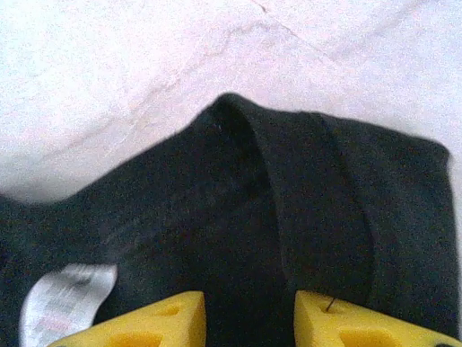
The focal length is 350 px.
- the label offset from gripper (L/R): 6.0 cm left
- end effector to the label axial: 1.5 cm
